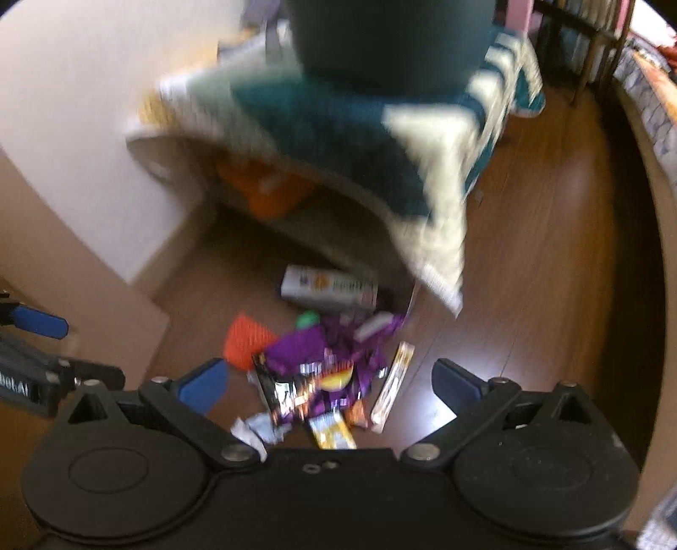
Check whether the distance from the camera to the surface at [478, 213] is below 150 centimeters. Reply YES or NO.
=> YES
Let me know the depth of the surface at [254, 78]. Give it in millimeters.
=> 309 millimeters from the camera.
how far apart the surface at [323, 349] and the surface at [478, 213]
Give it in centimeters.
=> They're about 46.6 centimeters apart.
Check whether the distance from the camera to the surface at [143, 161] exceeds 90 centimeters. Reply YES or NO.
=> NO
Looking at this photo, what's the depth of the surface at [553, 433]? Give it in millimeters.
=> About 53 millimeters.
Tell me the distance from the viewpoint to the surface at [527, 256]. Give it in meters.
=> The depth is 0.582 meters.
